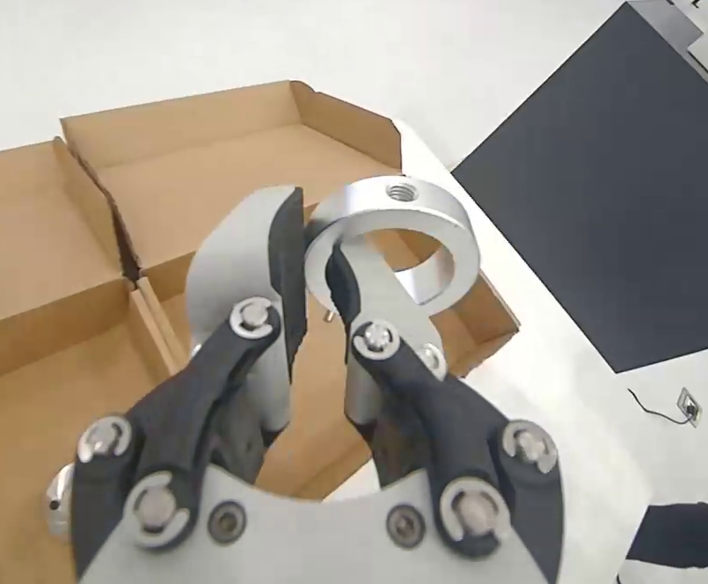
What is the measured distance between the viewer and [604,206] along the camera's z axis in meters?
1.061

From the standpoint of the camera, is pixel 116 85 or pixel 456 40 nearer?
pixel 116 85

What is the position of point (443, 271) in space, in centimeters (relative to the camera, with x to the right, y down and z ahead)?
(3.0, -0.7, 14.3)

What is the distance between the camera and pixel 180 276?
0.361 metres

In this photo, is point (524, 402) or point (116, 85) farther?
point (116, 85)

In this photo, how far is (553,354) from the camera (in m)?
0.576

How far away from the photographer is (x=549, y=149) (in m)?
1.083

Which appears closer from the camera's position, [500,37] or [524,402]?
[524,402]

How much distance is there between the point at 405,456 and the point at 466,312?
44.3 centimetres

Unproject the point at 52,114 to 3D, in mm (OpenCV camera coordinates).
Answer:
(-920, -531, 1122)

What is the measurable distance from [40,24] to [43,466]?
1.606 meters

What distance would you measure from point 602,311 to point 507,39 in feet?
7.325

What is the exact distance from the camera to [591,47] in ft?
2.956

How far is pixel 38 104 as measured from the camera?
1114 mm

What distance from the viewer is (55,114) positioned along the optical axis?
1.126m

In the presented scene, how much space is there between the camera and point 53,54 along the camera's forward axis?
1184 mm

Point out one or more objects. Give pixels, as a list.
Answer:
- collar ring (383, 198)

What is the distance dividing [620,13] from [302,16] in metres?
1.452
